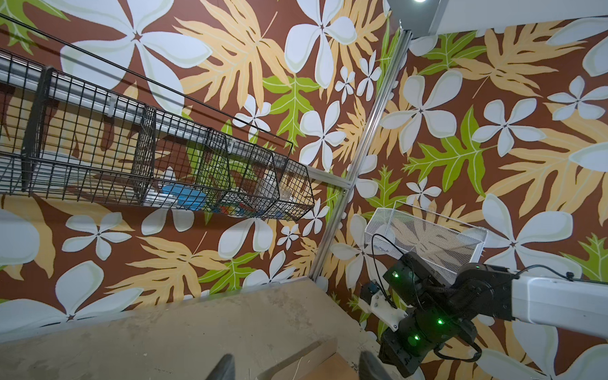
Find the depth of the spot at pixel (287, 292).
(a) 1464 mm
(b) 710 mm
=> b
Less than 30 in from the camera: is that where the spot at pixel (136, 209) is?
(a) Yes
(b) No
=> a
